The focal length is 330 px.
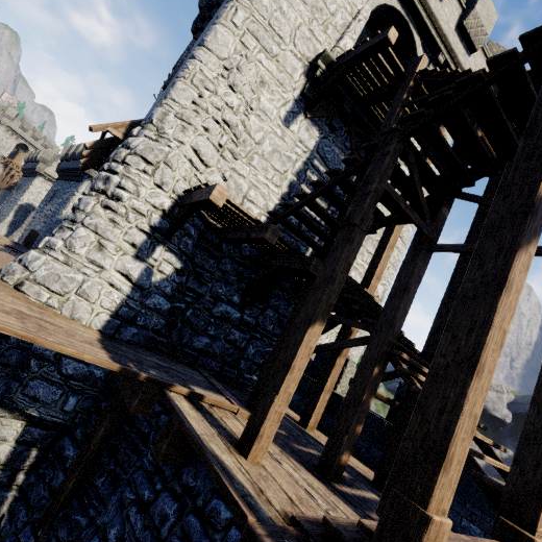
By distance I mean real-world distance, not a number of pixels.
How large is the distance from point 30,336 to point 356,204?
15.5 feet

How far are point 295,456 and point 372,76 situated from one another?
9909 millimetres

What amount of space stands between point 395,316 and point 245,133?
20.6 feet

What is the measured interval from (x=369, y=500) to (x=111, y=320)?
564 centimetres

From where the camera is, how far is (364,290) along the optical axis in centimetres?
782

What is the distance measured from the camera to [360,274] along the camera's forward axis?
462 inches

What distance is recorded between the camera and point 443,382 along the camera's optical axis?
94.4 inches

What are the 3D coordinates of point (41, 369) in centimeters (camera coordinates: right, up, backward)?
(-423, -181, -625)

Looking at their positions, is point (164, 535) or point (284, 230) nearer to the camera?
point (164, 535)

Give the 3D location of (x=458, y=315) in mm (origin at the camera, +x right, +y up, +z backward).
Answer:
(1451, -341, -2554)

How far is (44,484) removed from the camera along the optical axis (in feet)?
19.9

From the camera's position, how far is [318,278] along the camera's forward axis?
480 cm

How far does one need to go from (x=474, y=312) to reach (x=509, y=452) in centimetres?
8539

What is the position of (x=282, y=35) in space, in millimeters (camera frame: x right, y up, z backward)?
(350, 6589, -9294)

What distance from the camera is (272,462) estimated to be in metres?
4.53

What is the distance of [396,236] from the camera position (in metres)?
8.77

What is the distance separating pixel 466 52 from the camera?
13.1m

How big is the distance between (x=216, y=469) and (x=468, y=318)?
9.03ft

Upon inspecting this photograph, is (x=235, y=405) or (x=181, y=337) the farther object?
(x=181, y=337)

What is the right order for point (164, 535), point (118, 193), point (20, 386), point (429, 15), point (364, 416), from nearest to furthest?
point (164, 535), point (364, 416), point (20, 386), point (118, 193), point (429, 15)

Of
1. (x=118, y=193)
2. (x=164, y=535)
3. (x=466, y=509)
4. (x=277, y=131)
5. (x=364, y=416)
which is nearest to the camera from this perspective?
(x=164, y=535)

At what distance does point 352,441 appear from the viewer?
5.13 meters
